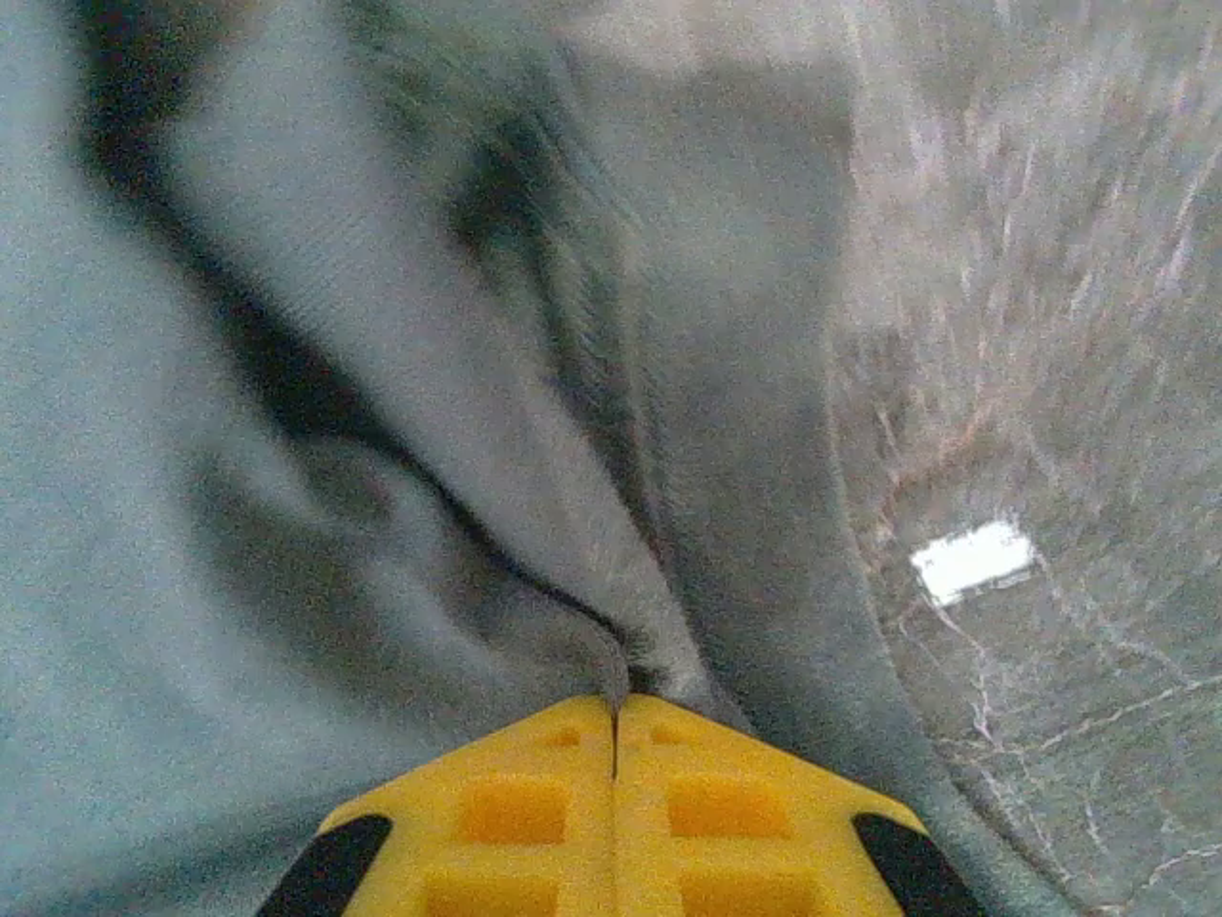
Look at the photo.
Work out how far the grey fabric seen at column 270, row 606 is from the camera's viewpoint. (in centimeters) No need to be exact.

About 11 cm

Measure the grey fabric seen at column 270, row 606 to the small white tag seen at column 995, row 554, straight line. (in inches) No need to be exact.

About 4 in

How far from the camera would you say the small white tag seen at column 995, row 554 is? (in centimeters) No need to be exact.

About 10 cm

